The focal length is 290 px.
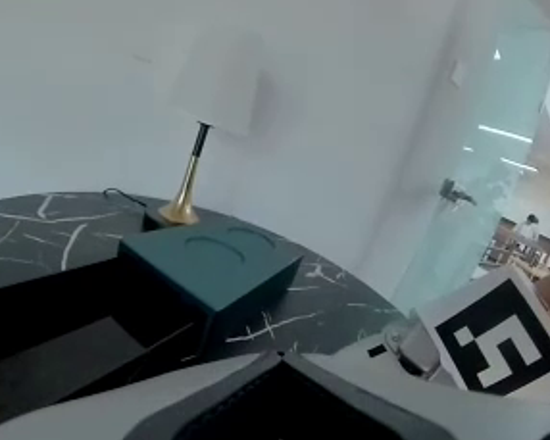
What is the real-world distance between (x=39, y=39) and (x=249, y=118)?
456mm

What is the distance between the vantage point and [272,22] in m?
0.608

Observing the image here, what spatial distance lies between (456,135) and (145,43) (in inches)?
46.60

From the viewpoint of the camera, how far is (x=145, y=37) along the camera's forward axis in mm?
510

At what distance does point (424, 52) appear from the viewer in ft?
2.762

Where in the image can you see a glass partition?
[508,139]

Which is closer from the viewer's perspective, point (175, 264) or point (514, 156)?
point (175, 264)

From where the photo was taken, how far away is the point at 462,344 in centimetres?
13.5

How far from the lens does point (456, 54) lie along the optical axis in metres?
0.906

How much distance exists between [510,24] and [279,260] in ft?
4.996

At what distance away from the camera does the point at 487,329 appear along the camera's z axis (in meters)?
0.128

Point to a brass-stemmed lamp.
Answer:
(185, 175)

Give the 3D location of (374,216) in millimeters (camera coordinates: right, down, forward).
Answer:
(365, -13, 1037)

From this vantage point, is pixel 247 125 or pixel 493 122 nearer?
pixel 247 125

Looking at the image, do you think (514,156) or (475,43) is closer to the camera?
(475,43)

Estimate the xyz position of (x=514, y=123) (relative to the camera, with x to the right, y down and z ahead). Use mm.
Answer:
(1296, -511, 1255)

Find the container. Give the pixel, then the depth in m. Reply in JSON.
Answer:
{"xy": [49, 341], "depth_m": 0.232}

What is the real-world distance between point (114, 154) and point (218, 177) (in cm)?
25.2

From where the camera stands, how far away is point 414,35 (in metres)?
0.796

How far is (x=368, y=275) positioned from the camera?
3.818 feet
